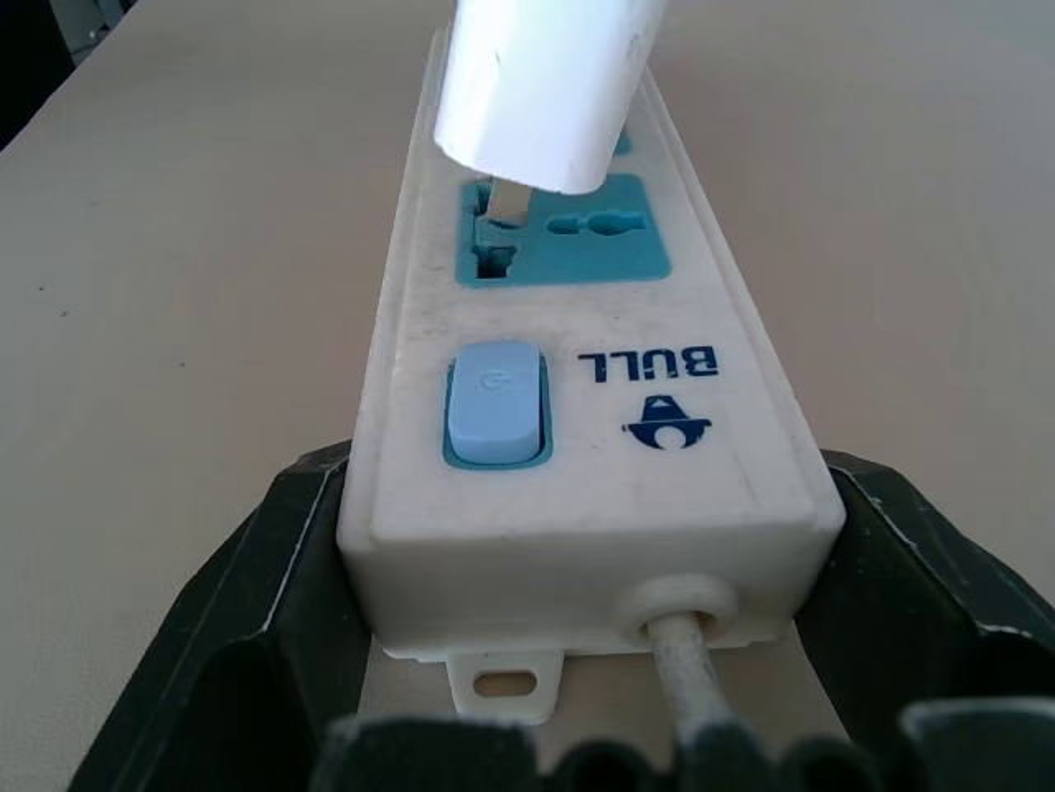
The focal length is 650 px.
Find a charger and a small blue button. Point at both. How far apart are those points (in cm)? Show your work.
Charger: at (544, 83), depth ~ 7.5 cm
Small blue button: at (497, 403), depth ~ 7.6 cm
Offset in the image plane ~ 3.8 cm
Depth offset = 7.6 - 7.5 = 0.1 cm
Distance = sqrt(offset in the image plane**2 + depth offset**2) = sqrt(3.8**2 + 0.1**2) = 3.8 cm
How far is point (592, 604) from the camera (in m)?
0.077
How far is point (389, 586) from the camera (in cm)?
7.3
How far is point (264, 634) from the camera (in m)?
0.058
